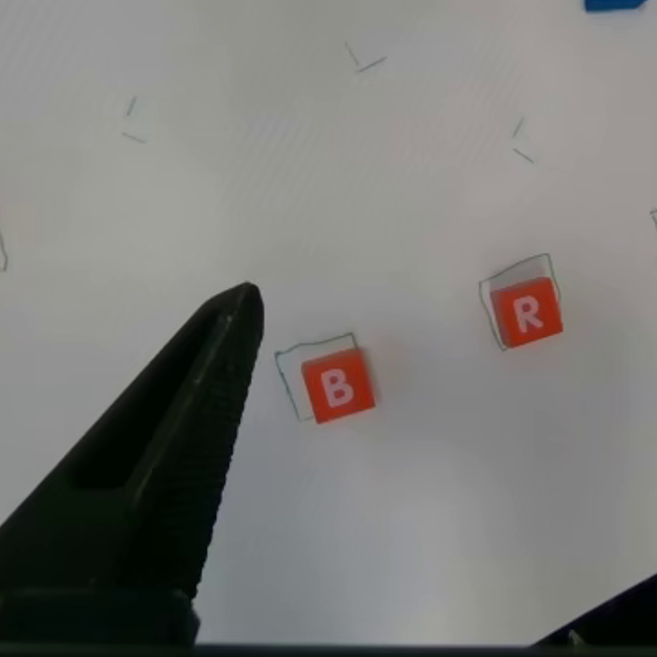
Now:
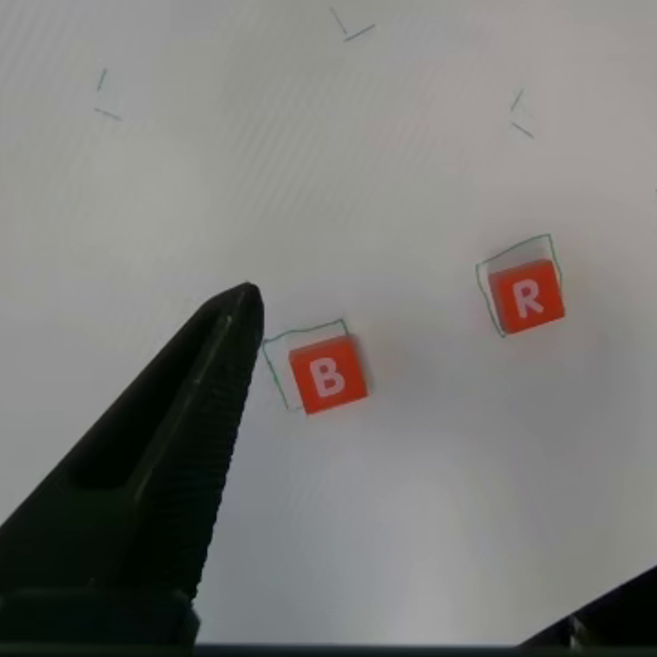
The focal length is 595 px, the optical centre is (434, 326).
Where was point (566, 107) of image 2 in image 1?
[564, 134]
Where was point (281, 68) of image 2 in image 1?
[298, 97]
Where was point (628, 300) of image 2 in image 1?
[624, 316]
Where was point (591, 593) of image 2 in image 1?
[590, 602]
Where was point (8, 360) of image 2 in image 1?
[34, 369]
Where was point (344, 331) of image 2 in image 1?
[353, 344]
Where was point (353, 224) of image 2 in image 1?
[363, 243]
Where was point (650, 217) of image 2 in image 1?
[644, 238]
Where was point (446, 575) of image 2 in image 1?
[449, 582]
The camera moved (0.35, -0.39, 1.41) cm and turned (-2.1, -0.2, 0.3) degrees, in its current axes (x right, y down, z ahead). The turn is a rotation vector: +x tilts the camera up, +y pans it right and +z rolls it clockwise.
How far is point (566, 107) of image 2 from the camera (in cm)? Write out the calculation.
Same point in image 1: (564, 134)
Lens distortion: small
With the camera's turn undone = (564, 134) rotated by (2.1, 0.2, -0.3) degrees = (567, 109)
Disparity in y = 109 − 107 = 2 px, too small to triangulate
Depth by eye ≈ 29.2 cm
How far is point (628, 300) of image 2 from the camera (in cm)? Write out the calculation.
Same point in image 1: (624, 316)
Lens distortion: small
With the camera's turn undone = (624, 316) rotated by (2.1, 0.2, -0.3) degrees = (626, 293)
Disparity in y = 293 − 300 = -7 px, too small to triangulate
Depth by eye ≈ 31.5 cm
